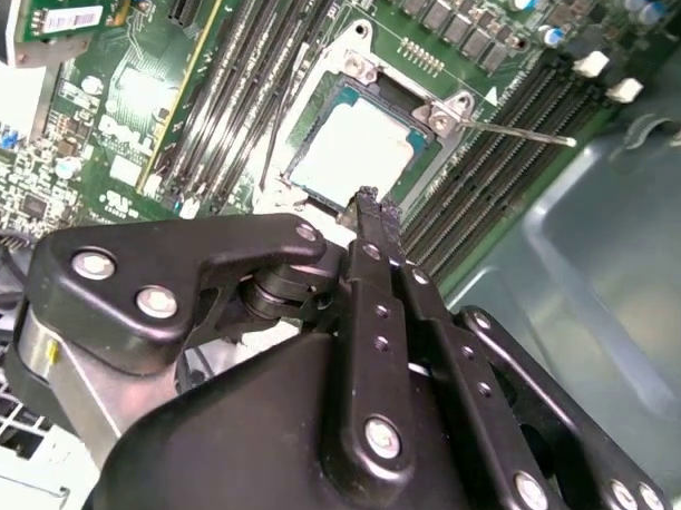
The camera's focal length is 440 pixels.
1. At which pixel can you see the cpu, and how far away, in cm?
(x=358, y=147), 20 centimetres
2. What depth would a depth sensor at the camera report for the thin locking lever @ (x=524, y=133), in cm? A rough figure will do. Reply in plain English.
It's 16 centimetres away.
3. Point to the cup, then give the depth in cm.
I'd need a view that shows the cup, and this one doesn't.
